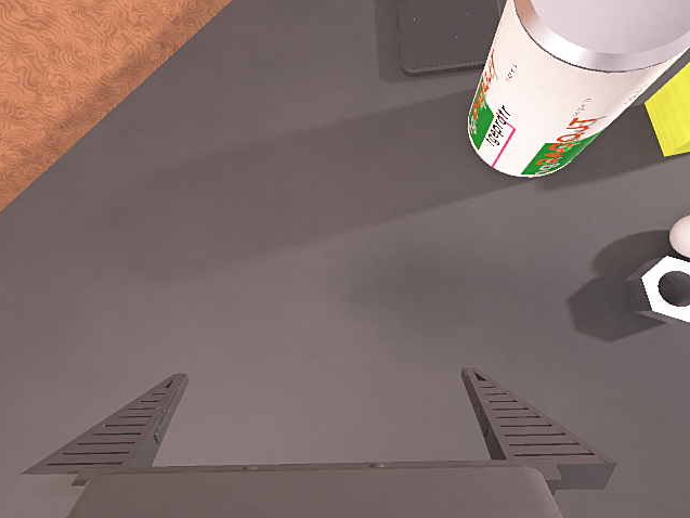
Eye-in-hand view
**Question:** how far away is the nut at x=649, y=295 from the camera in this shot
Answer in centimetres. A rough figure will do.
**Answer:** 21 centimetres.

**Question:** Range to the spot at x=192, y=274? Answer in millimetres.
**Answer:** Around 264 millimetres.

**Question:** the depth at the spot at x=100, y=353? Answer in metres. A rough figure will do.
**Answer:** That's 0.26 metres.

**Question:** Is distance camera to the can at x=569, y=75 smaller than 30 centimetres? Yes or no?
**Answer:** yes

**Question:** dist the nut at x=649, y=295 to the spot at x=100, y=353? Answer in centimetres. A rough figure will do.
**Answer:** About 35 centimetres, straight-line.

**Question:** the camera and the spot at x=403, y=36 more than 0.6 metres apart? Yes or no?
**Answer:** no

